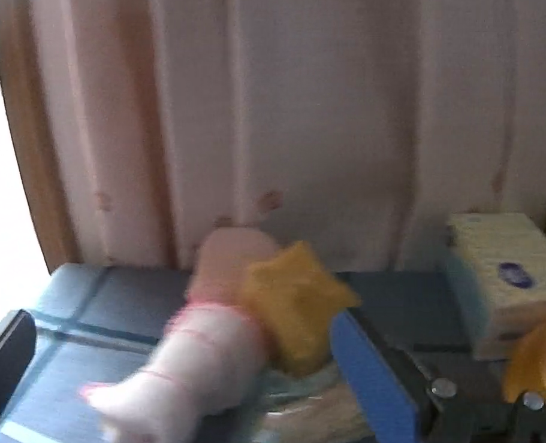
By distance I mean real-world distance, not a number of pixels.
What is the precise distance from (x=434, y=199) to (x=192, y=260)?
8.48 inches

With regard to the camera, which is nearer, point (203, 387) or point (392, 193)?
point (203, 387)

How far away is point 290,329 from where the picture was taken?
176 millimetres

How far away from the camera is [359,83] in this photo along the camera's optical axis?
242mm

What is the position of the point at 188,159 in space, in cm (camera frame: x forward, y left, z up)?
(26.0, 6.1, 4.5)

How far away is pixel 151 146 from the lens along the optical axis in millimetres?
263

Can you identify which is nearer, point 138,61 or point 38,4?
point 138,61

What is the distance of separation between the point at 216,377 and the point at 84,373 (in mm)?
104

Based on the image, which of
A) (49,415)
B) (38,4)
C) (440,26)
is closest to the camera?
(49,415)

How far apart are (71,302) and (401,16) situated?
0.34m

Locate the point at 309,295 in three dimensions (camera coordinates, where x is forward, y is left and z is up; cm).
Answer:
(18.1, -1.9, -3.6)

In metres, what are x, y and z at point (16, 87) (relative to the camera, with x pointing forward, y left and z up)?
(0.288, 0.254, 0.140)

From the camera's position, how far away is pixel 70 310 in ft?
0.85

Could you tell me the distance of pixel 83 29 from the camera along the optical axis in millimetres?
202

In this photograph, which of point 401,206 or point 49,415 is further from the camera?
point 401,206

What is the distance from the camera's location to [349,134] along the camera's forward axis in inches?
10.22

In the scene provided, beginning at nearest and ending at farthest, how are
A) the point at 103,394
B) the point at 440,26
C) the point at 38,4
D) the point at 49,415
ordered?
the point at 103,394 → the point at 49,415 → the point at 440,26 → the point at 38,4

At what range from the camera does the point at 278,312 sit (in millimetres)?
181

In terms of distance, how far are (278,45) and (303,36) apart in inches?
0.70

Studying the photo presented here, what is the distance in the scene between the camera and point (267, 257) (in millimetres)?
258

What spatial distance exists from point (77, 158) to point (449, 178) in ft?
1.11

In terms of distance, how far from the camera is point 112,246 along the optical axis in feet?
1.01

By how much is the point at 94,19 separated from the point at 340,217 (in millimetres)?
239
